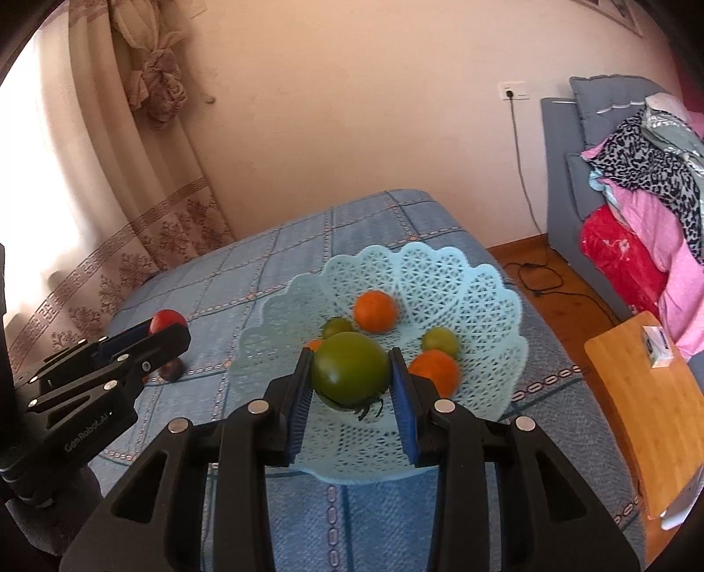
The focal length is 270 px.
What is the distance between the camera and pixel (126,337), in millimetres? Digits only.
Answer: 127
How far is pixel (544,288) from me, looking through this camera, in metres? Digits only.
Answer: 1.093
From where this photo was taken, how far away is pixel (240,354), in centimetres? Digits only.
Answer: 19.9
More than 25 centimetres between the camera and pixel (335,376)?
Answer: nope
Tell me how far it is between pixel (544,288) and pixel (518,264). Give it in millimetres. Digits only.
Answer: 236
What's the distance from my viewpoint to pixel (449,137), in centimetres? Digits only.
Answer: 102.7
